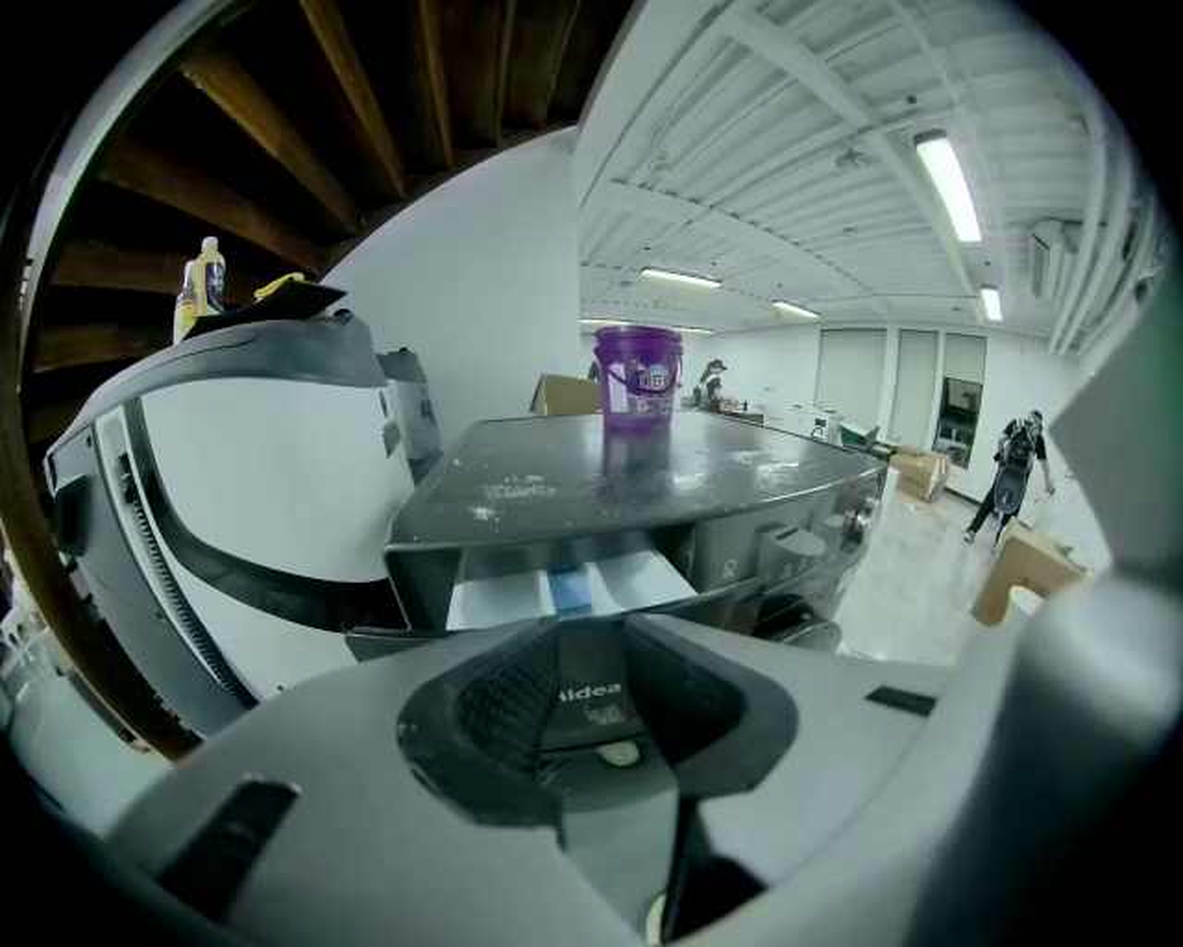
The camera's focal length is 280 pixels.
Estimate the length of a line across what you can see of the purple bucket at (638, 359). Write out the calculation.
Physical span ≈ 14.4 cm
Edge pixels: (599, 377), (677, 377)
Span in pixels = 677 - 599 = 78 px
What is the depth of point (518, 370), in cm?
145.5
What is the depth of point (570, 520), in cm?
18.7
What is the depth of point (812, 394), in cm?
456.2
